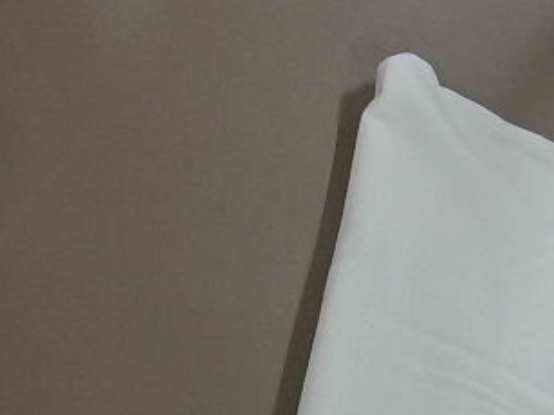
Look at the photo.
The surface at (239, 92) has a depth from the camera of 40.3 cm.
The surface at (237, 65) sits 40.8 cm from the camera.
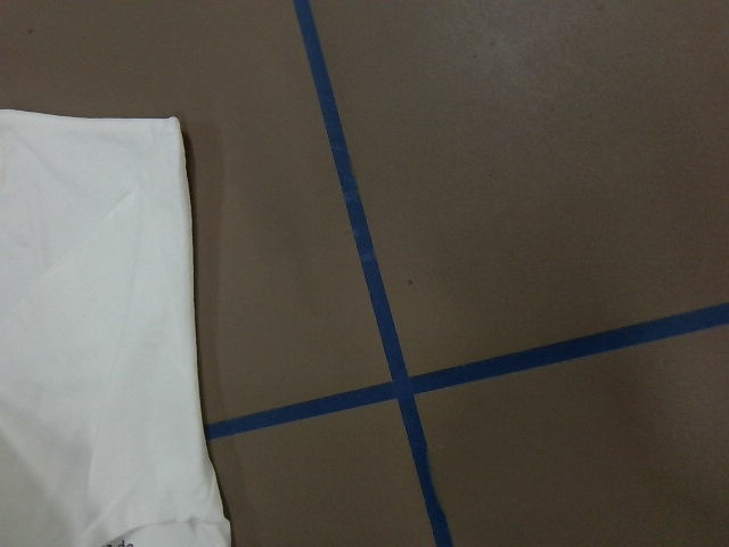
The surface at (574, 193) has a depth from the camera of 27.5 cm.
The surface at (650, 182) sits 26.4 cm from the camera.
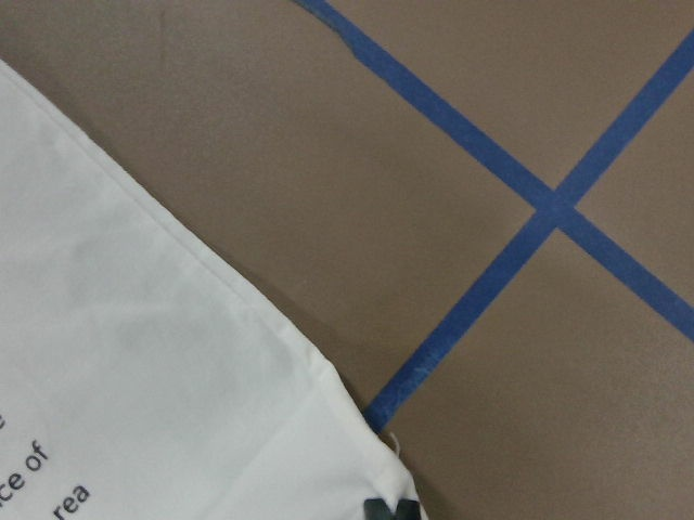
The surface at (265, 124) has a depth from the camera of 20.5 cm.
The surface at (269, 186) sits 20.4 cm from the camera.
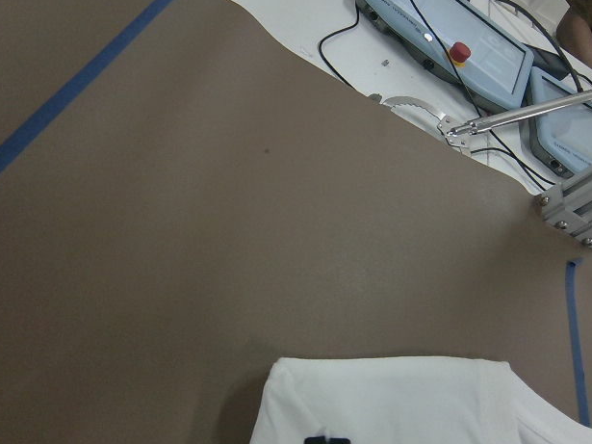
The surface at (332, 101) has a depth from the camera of 36.7 cm.
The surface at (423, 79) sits 65.7 cm from the camera.
